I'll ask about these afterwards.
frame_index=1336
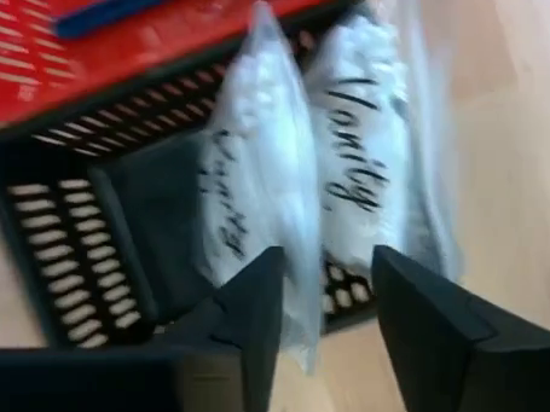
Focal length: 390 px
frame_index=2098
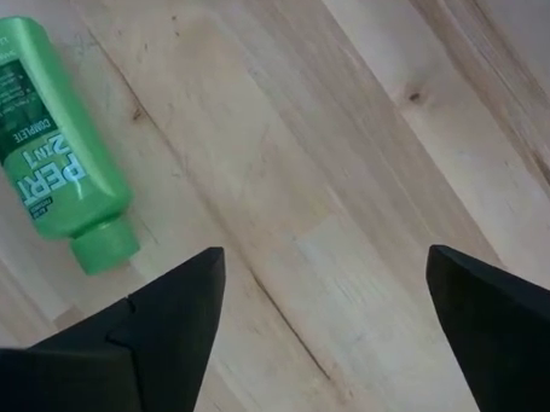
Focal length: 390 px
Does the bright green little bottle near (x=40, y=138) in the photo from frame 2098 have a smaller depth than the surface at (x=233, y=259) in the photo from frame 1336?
no
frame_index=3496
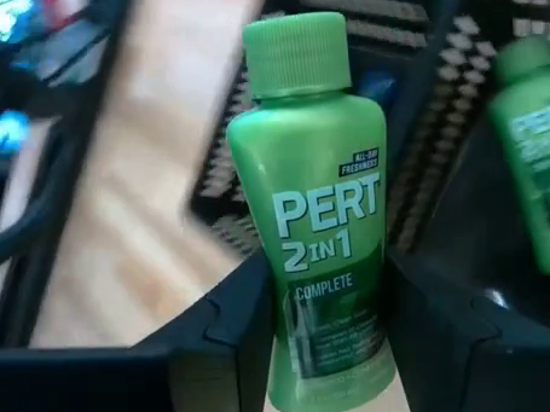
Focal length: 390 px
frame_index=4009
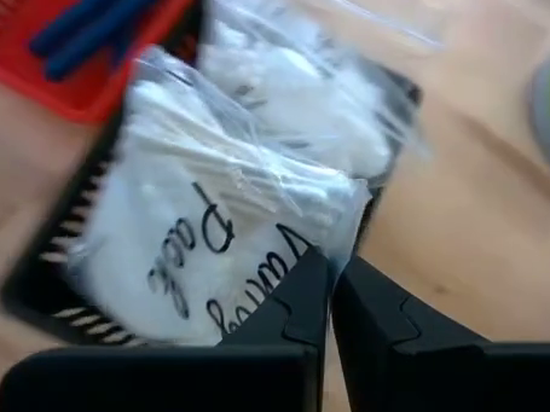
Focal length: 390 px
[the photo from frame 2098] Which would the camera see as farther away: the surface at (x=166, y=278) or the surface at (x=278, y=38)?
the surface at (x=278, y=38)
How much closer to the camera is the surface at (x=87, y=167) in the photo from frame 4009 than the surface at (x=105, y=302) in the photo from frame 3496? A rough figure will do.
26 cm
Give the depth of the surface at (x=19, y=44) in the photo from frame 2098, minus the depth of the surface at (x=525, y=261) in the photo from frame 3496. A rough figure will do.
-4 cm
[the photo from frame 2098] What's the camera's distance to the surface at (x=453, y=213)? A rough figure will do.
17 cm
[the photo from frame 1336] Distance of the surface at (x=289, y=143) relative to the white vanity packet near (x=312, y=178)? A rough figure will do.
1 cm
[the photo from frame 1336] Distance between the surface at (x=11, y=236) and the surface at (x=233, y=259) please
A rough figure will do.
9 cm
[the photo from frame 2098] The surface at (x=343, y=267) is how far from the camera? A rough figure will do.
17 cm
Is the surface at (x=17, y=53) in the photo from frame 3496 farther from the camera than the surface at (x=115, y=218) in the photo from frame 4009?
yes
